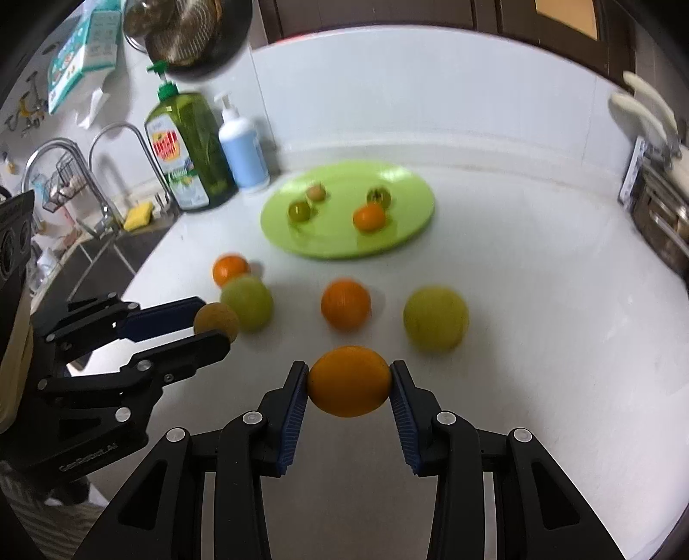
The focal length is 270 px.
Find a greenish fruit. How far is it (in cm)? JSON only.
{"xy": [436, 313], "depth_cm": 17.0}
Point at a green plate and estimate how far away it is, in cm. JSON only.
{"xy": [328, 236], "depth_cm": 29.7}
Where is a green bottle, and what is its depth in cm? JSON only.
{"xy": [180, 127], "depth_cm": 27.8}
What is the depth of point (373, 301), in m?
0.24
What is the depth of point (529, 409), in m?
0.15
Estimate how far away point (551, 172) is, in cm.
33.6
